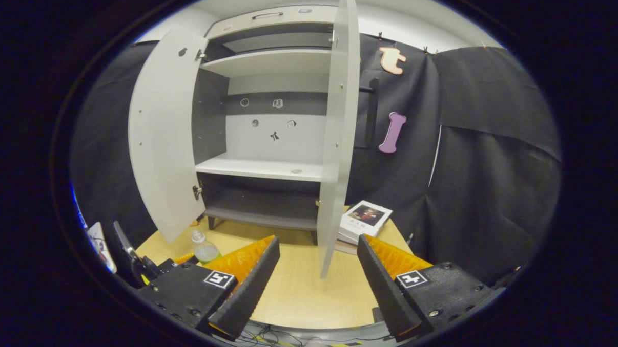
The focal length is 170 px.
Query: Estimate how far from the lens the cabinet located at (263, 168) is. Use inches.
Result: Approximately 20.6 inches.
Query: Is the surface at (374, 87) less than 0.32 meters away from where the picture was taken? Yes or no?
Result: Yes
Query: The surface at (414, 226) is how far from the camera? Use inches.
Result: That's 40.4 inches.
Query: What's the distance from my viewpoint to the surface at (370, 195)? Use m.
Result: Close to 1.055 meters.
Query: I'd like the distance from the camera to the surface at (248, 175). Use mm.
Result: 480 millimeters from the camera.
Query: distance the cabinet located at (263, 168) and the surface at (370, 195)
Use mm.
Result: It comes to 803 millimeters.
